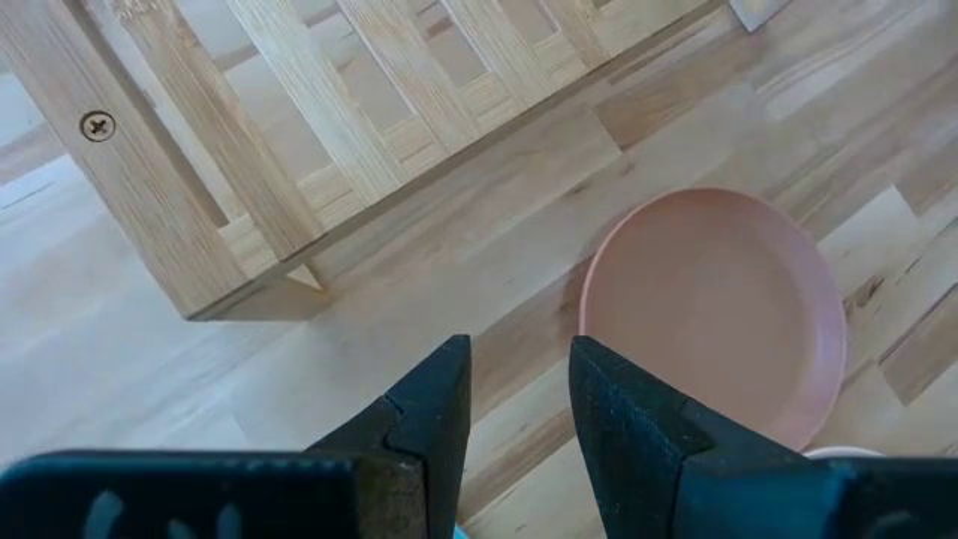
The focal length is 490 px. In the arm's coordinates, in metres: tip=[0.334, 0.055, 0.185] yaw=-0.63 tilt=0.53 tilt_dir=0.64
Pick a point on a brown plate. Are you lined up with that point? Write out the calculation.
Brown plate: at (716, 315)
Where the gripper would land: (447, 353)
Error right in the picture ≈ 0.185 m
Error up in the picture ≈ 0.025 m
Picture right, in the arm's axes = (cos(yaw), sin(yaw)) = (cos(-0.63), sin(-0.63)) = (0.808, -0.589)
Picture up, in the arm's axes = (-sin(yaw), cos(yaw)) = (0.589, 0.808)
Move = error right · picture right + error up · picture up = 0.185 · (0.808, -0.589) + 0.025 · (0.589, 0.808) = (0.164, -0.089) m
Goal = tip + move = (0.334, 0.055) + (0.164, -0.089) = (0.498, -0.034) m
Length of the move = √(0.164² + (-0.089)²) = 0.187 m
Lined up (within 0.02 m)? 0.187 ≥ 0.02, so no
